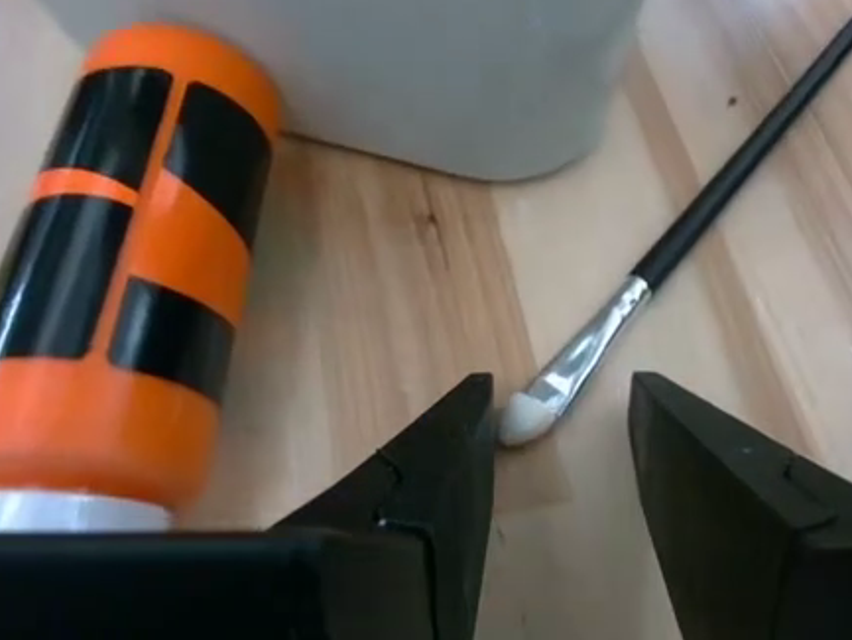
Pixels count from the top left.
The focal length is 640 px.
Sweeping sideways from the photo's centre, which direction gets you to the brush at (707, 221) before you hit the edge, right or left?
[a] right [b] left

a

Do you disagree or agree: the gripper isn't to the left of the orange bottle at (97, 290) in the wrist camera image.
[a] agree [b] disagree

a

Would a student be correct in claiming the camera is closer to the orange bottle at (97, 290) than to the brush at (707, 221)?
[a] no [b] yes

b

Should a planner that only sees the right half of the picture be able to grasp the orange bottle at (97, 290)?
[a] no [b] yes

a

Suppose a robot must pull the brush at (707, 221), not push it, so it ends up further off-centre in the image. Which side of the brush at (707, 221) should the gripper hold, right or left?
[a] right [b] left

a

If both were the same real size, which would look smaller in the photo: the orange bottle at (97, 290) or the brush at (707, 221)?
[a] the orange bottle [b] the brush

b

